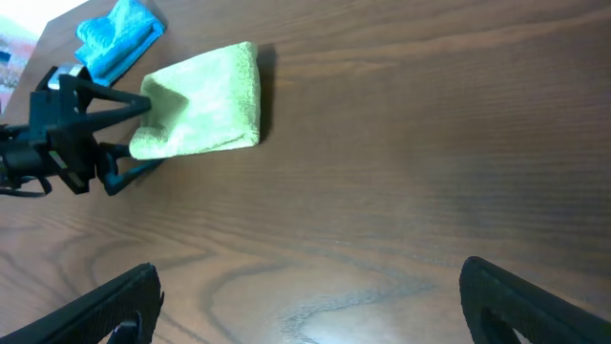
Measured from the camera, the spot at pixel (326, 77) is 11.9 in away.
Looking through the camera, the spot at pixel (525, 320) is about 2.7 in away.
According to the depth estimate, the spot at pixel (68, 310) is 2.6 in from the camera.
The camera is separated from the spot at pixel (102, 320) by 2.8 in.
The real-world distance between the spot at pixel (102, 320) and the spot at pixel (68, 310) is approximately 0.3 in.
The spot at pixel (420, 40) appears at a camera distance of 10.5 in.
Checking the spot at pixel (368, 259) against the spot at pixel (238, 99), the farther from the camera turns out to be the spot at pixel (238, 99).
